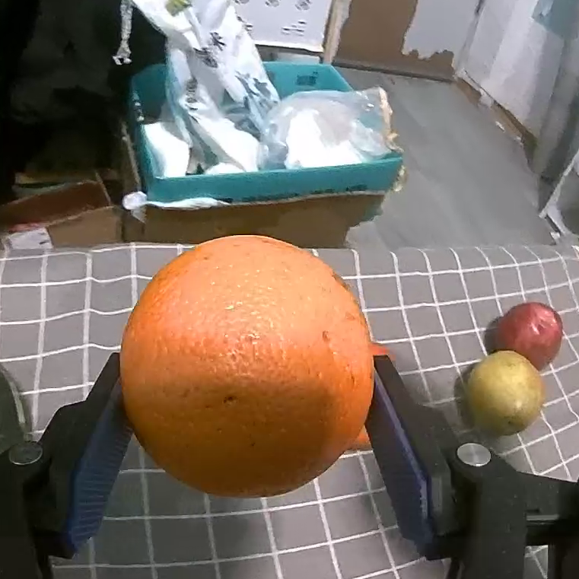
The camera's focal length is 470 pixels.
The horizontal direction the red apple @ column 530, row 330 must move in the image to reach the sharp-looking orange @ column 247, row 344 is left.
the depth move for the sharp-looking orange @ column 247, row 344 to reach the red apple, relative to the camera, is farther
